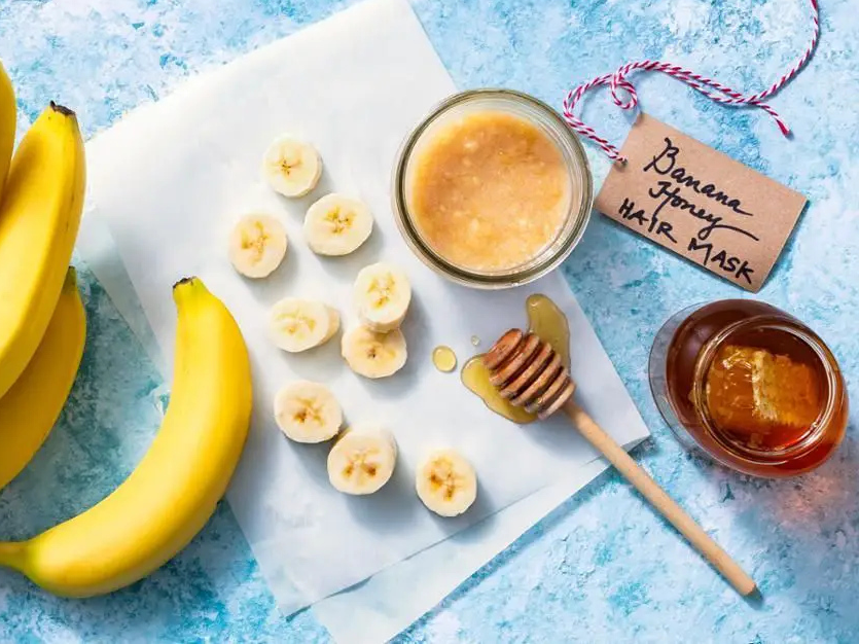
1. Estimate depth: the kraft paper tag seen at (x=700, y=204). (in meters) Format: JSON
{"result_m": 0.642}
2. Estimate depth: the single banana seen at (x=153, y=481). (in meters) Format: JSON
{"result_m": 0.607}
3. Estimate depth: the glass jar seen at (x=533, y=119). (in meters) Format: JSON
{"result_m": 0.621}
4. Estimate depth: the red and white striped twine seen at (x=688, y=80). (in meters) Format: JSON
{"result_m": 0.649}
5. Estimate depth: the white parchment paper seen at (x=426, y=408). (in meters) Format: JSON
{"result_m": 0.643}
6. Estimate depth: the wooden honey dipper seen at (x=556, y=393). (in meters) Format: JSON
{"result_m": 0.622}
